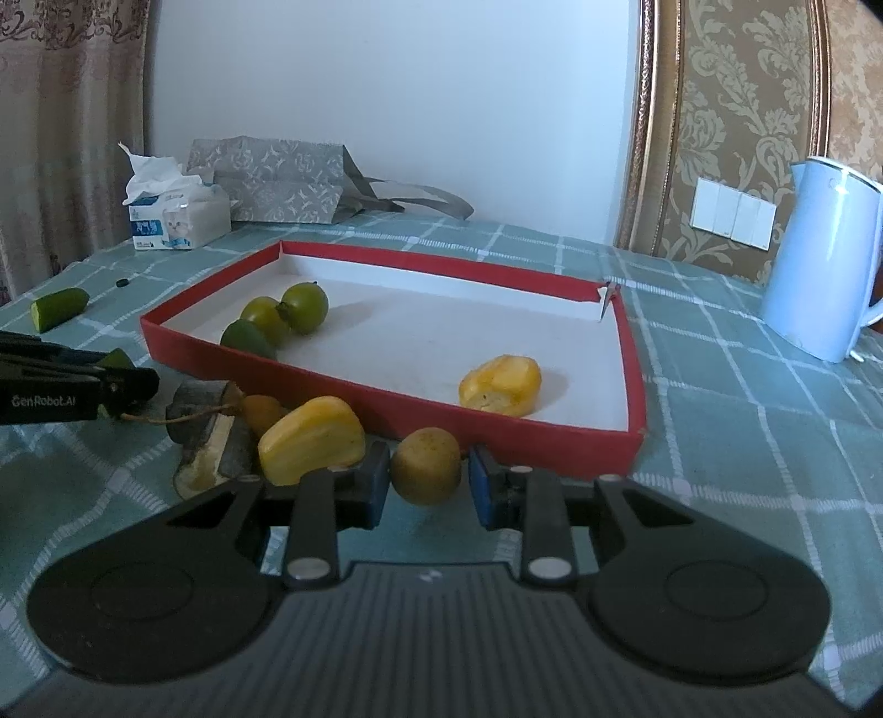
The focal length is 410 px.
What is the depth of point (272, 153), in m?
0.53
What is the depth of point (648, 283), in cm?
45.7
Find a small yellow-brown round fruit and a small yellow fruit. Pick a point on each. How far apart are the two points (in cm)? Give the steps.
Small yellow-brown round fruit: at (424, 467), depth: about 13.2 cm
Small yellow fruit: at (320, 434), depth: about 17.5 cm
Offset in the image plane: about 4.6 cm
Depth offset = 17.5 - 13.2 = 4.3 cm
Distance = sqrt(offset in the image plane^2 + depth offset^2) = sqrt(4.6^2 + 4.3^2) = 6.3 cm
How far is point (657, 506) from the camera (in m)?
0.07
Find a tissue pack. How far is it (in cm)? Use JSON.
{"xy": [185, 217], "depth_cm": 45.3}
